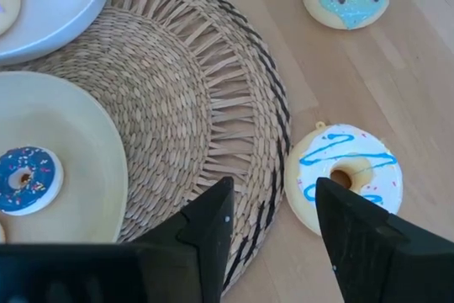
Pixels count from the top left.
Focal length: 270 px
Which of the sprinkled donut at column 23, row 182 and the cream donut at column 340, row 151 sits nearer to my fingertips? Answer: cream donut
